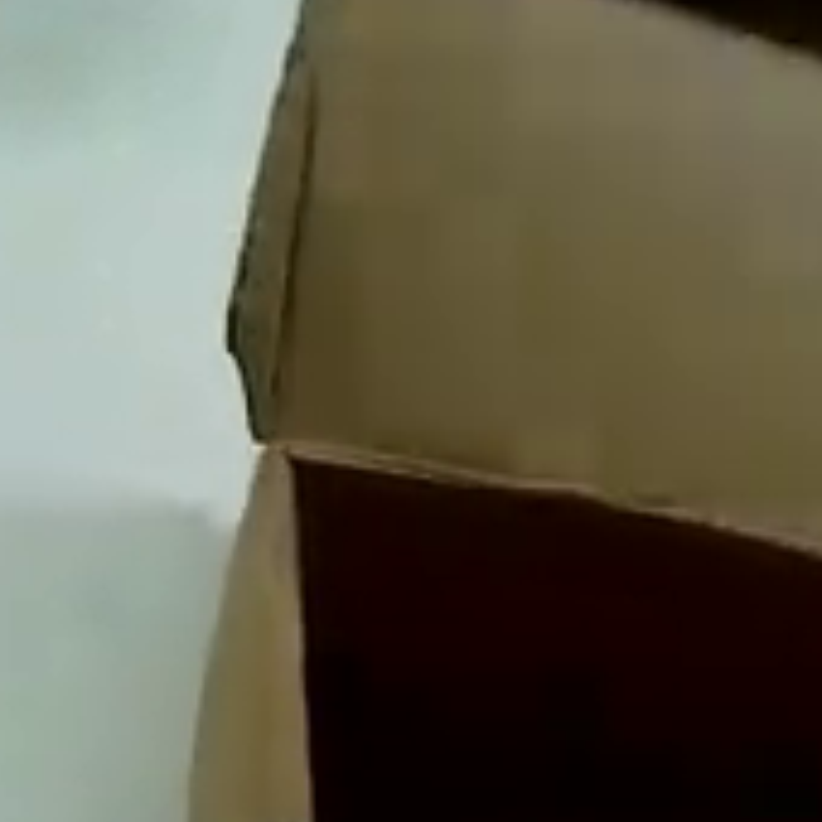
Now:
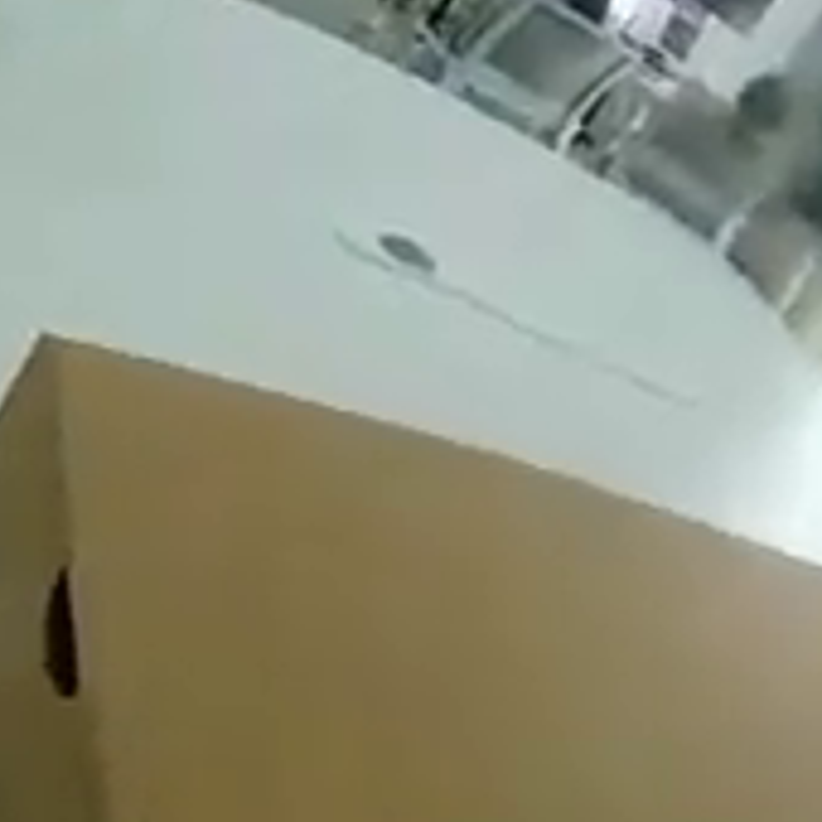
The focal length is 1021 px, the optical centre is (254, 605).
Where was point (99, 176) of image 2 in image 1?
hidden
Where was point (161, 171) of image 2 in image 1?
hidden
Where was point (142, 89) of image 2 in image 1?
hidden
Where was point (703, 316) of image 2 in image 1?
out of view
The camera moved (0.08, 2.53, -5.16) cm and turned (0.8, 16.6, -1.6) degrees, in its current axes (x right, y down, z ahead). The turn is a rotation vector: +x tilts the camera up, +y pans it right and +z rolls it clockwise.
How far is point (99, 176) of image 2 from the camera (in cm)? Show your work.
In image 1: hidden, so can't triangulate
Estimated depth ≈ 48.1 cm
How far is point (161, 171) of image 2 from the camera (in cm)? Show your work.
In image 1: hidden, so can't triangulate
Estimated depth ≈ 52.0 cm
